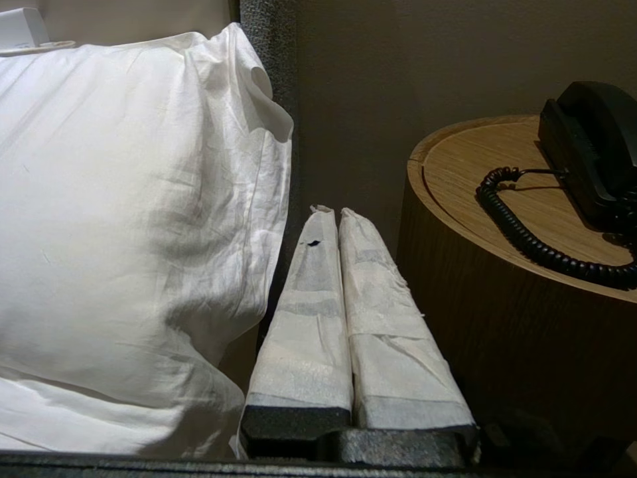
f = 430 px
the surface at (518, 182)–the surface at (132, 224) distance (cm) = 40.4
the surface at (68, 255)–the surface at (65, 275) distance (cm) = 1.5
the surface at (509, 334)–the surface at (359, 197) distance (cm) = 50.7
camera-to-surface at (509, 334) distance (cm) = 39.3
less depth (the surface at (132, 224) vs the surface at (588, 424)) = surface at (132, 224)
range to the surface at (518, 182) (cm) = 49.0
